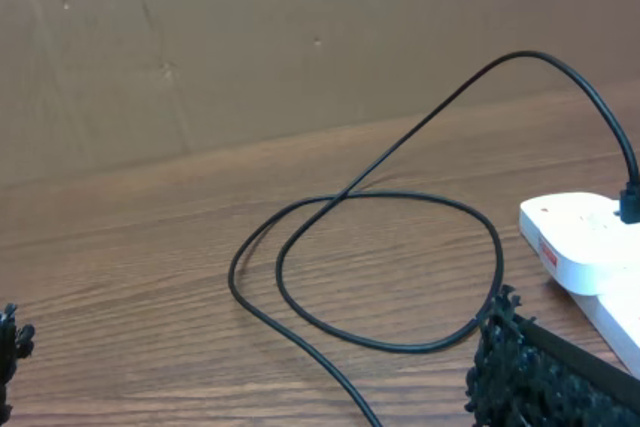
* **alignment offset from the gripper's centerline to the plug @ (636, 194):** Right by 21.5 centimeters, down by 6.0 centimeters.
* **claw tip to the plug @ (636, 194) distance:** 27.7 centimeters.
